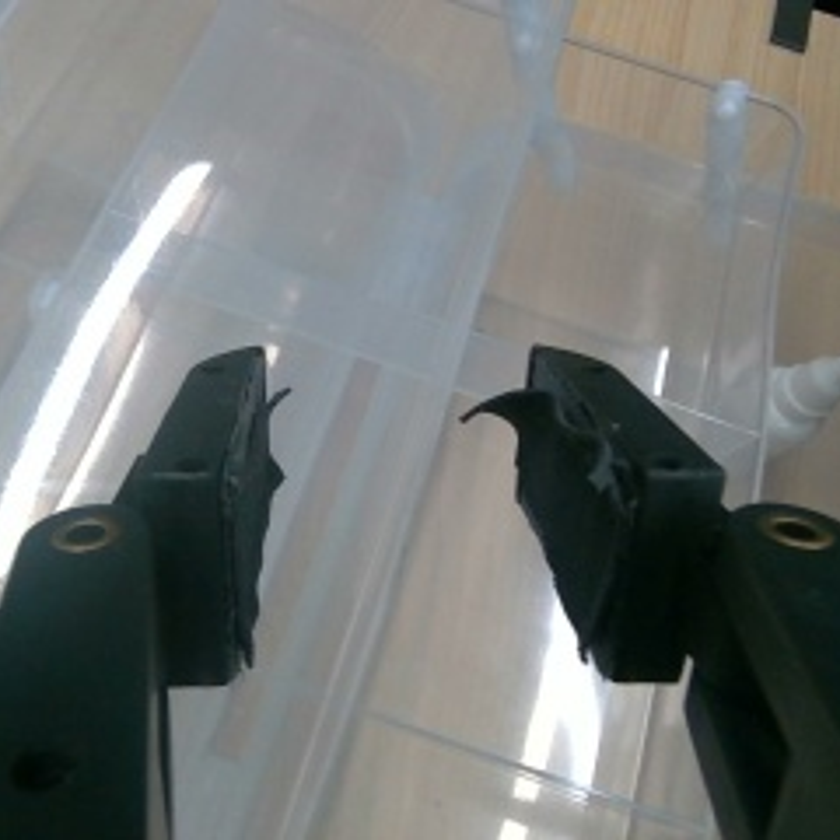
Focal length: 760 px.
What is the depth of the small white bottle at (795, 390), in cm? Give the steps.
True span ≈ 2.4 cm
Endpoints: (773, 370), (825, 417)
Span in pixels = √((825 − 773)² + (417 − 370)²) = 70 px
Distance from the camera = focal length × true span / span in pixels = 760 × 2.4 / 70 = 26.1 cm
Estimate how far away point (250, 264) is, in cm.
34.4
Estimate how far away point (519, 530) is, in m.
0.31
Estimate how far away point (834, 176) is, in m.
0.40
